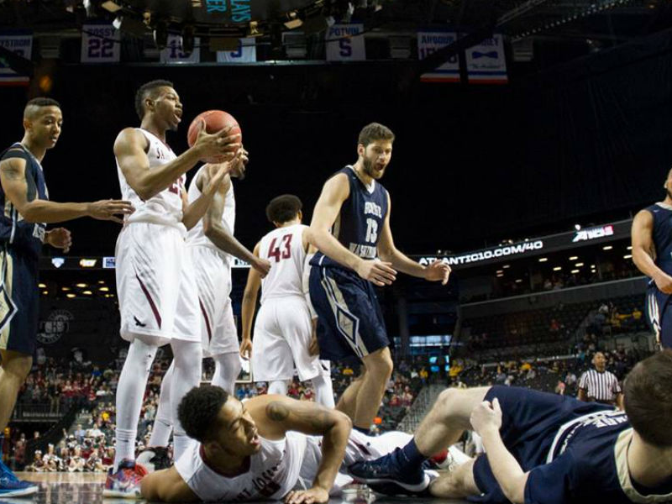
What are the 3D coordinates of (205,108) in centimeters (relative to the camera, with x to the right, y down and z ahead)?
(-411, -451, 2168)

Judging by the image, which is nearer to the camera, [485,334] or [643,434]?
[643,434]

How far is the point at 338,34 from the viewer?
59.6 ft

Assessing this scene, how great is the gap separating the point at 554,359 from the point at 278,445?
19.4m

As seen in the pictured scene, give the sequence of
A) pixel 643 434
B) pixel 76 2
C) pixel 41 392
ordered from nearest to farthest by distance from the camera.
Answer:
1. pixel 643 434
2. pixel 76 2
3. pixel 41 392

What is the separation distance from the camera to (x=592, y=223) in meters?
24.3

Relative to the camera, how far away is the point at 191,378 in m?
3.53

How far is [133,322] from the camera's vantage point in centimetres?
330

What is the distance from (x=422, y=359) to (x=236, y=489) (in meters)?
21.5

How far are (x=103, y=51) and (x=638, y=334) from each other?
17.2m

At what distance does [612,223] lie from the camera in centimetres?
2200

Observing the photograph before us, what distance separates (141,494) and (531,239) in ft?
72.4

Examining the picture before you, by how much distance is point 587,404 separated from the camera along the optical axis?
2.61m

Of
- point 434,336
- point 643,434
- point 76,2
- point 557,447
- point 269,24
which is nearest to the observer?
point 643,434

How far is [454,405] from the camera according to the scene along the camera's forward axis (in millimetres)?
2786

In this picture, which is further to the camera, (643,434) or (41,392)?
(41,392)

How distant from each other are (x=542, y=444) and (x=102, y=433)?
14.6 m

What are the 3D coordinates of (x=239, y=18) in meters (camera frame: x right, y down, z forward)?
(-0.97, -2.36, 6.95)

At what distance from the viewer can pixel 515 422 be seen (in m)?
2.60

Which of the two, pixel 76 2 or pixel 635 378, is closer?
pixel 635 378

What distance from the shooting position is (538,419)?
2.57m

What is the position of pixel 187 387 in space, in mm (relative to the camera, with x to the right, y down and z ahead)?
(-758, 695, 3527)

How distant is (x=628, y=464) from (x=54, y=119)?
3164 millimetres
